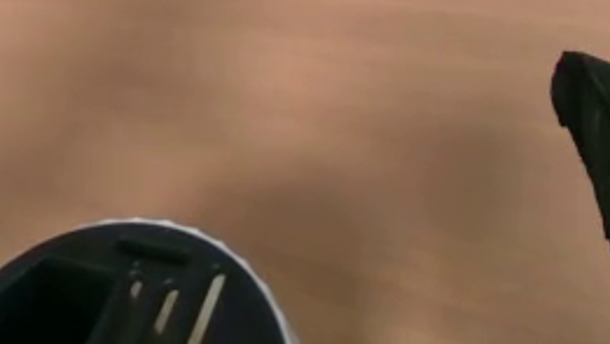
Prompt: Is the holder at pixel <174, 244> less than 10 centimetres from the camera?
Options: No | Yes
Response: No

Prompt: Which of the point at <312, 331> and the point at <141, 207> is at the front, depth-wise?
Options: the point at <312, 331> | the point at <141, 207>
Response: the point at <312, 331>

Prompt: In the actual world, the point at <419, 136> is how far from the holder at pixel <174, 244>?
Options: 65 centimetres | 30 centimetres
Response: 30 centimetres

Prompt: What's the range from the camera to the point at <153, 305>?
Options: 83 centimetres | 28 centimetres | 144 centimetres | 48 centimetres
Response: 28 centimetres

